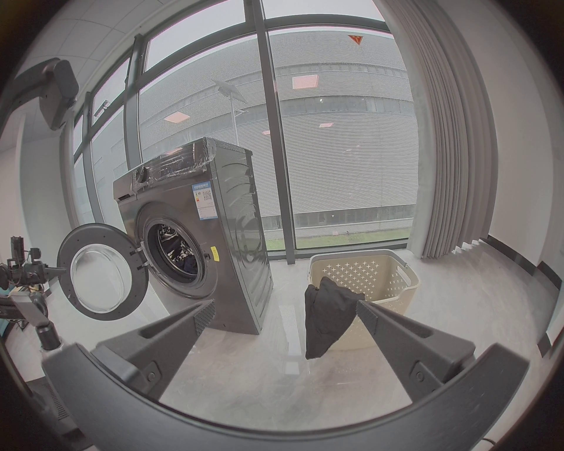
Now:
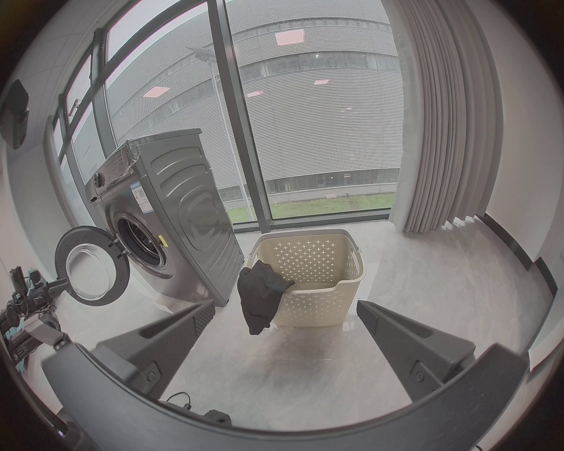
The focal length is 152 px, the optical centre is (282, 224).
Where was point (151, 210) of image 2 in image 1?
[213, 216]
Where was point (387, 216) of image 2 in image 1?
[403, 245]
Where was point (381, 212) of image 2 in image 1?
[398, 242]
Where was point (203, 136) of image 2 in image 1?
hidden
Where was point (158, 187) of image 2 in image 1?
[224, 194]
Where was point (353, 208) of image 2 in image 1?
[373, 239]
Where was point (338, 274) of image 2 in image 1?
[378, 295]
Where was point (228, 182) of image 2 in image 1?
hidden
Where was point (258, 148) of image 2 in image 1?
[292, 178]
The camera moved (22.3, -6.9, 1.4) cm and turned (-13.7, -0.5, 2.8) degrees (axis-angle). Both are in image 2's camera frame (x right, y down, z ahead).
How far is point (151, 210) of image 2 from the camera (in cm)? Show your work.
Match in image 1: (213, 216)
Lens distortion: too large to triangulate
Depth by eye: about 39.9 cm
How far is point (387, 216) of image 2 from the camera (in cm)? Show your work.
Match in image 1: (403, 245)
Lens distortion: too large to triangulate
Depth by eye: about 110.2 cm
